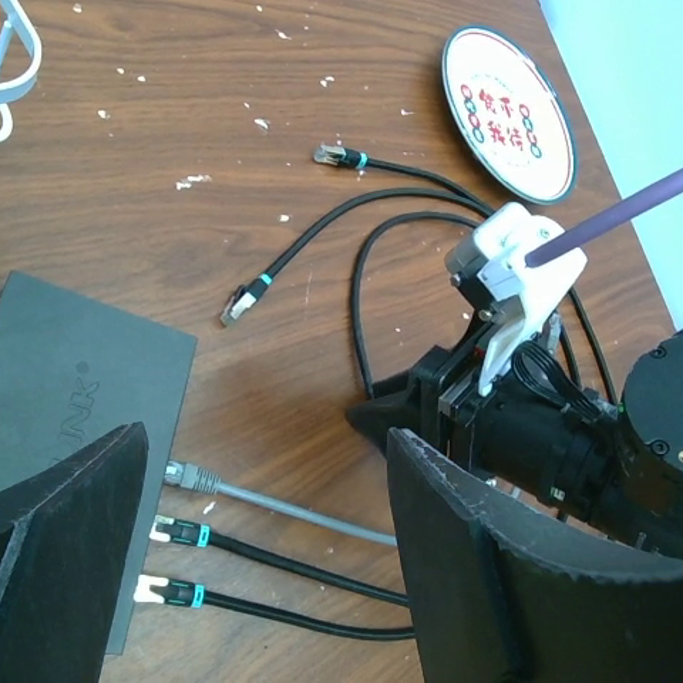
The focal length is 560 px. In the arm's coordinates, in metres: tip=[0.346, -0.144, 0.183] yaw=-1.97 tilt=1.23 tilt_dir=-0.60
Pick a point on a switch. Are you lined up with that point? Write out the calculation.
Switch: at (46, 400)
Spot straight below the gripper: (113, 487)
Gap right in the image ≈ -0.041 m
Gap up in the image ≈ 0.036 m
Image right, in the arm's axes = (cos(yaw), sin(yaw)) = (cos(-1.97), sin(-1.97)) = (-0.389, -0.921)
Image up, in the arm's axes = (-sin(yaw), cos(yaw)) = (0.921, -0.389)
Move = gap right × image right + gap up × image up = -0.041 × (-0.389, -0.921) + 0.036 × (0.921, -0.389) = (0.049, 0.024) m
Target = tip + move = (0.346, -0.144) + (0.049, 0.024) = (0.395, -0.120) m
Length of the move = √(0.049² + 0.024²) = 0.055 m
Lined up (within 0.02 m)? 0.055 ≥ 0.02, so no
